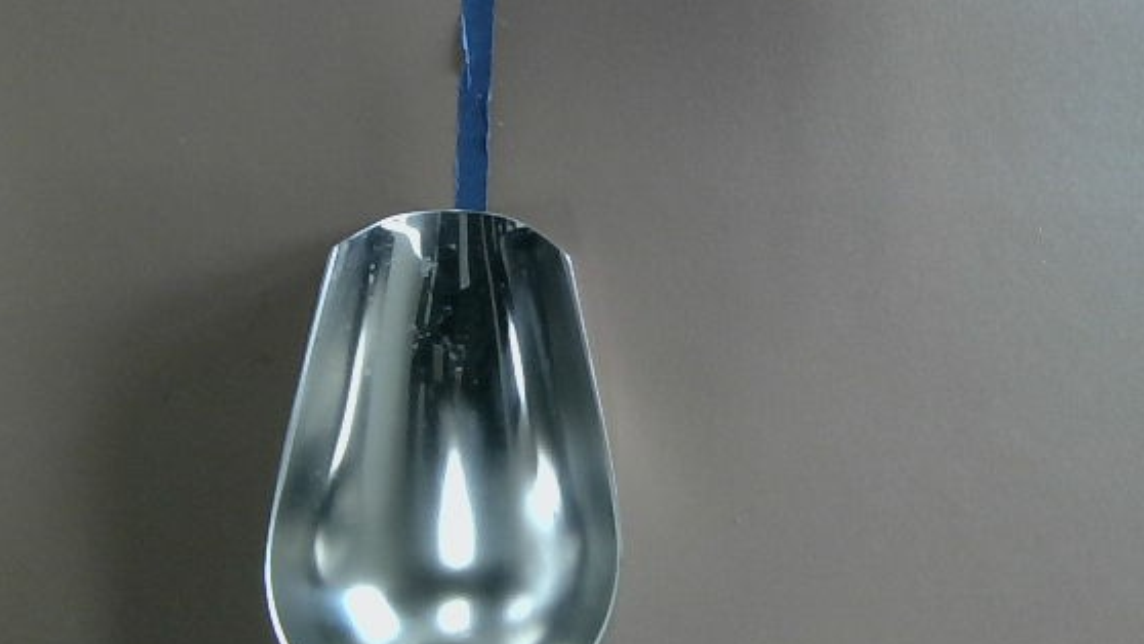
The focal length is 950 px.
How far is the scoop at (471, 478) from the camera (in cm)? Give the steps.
True size ≈ 9.7 cm
Opposite edges: (277, 478), (611, 478)
Apparent size = 611 - 277 = 334 px
Distance = focal length × true size / apparent size = 950 × 9.7 / 334 = 27.6 cm
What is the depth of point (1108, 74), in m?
0.308
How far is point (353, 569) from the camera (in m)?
0.271
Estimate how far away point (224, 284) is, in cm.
29.9
